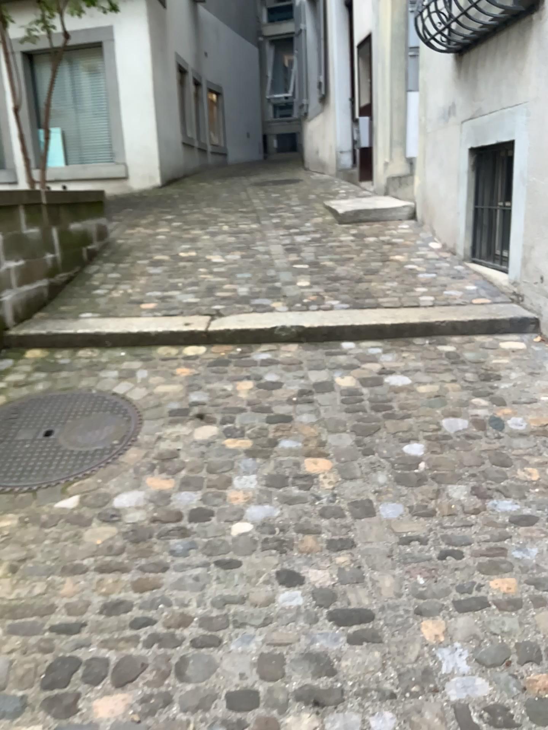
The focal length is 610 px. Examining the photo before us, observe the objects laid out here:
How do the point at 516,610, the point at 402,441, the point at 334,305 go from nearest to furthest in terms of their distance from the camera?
the point at 516,610 < the point at 402,441 < the point at 334,305

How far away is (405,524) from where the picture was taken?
1.97 meters

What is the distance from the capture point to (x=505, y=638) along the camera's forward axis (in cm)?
158

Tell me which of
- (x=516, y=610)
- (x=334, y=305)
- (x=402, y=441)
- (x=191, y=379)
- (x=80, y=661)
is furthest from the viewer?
(x=334, y=305)

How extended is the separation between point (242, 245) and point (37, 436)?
2675 mm

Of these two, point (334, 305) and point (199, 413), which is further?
point (334, 305)

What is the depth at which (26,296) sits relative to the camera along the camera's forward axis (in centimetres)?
340

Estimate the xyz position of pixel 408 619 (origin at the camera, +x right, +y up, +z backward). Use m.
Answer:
(0.37, -0.71, -1.66)

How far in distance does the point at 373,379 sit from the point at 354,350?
0.31 m

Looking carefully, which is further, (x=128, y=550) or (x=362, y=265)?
(x=362, y=265)

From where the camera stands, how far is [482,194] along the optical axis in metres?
3.83

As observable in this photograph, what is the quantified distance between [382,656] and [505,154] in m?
2.84

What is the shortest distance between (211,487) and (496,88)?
279 centimetres

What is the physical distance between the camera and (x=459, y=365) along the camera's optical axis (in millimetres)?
2912

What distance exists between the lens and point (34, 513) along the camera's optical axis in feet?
6.67

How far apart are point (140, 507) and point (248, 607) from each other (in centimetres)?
56

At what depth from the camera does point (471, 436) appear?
7.82 feet

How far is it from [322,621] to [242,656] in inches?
9.3

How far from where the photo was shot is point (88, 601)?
171 cm

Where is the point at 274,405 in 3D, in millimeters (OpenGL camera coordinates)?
(5, -207, -2633)

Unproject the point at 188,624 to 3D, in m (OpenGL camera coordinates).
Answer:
(-0.23, -0.72, -1.65)

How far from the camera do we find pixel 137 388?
110 inches

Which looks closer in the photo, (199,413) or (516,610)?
(516,610)
